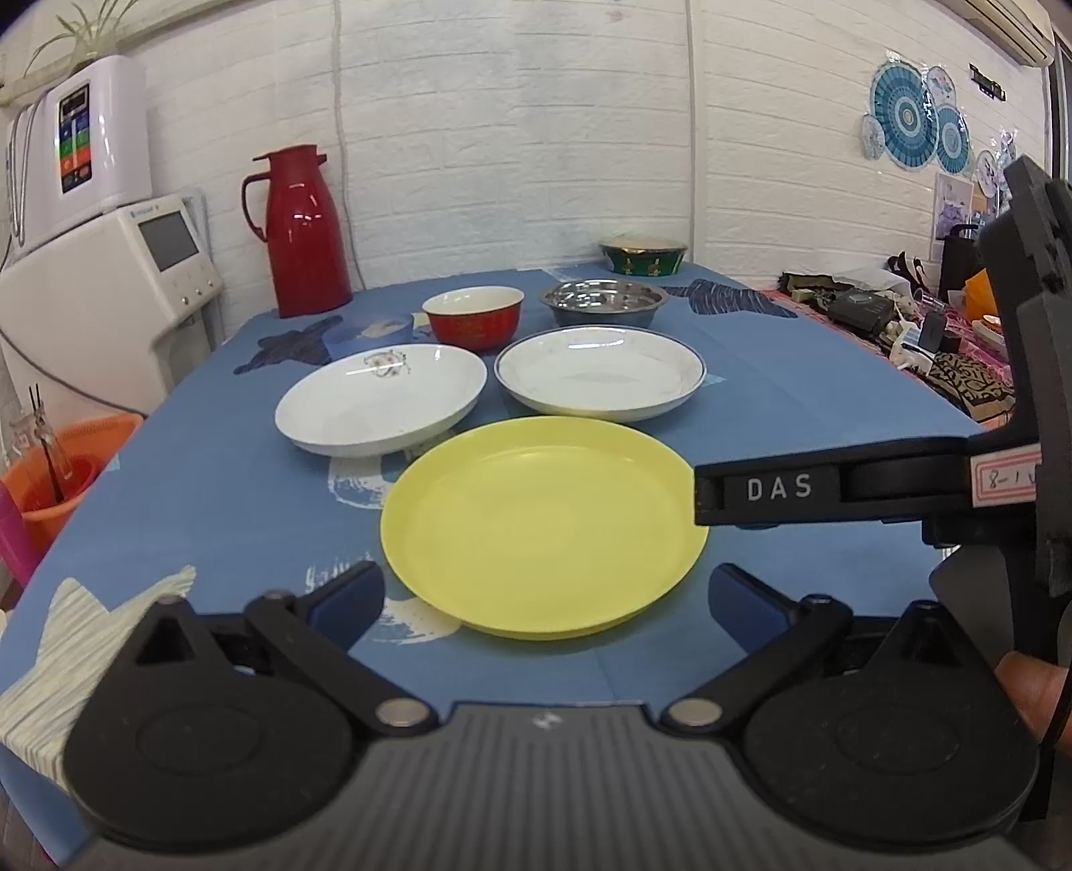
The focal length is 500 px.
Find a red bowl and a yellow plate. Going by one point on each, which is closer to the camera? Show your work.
Red bowl: pixel (475, 316), depth ≈ 47.4 cm
Yellow plate: pixel (543, 526), depth ≈ 28.5 cm
Compare the depths: 28.5 < 47.4
Closer to the camera: yellow plate
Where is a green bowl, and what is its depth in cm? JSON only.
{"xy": [642, 256], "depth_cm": 79.7}
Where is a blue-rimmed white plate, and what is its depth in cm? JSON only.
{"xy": [599, 372], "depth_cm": 45.6}
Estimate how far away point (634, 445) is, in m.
0.331
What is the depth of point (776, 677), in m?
0.066
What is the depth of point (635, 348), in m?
0.473
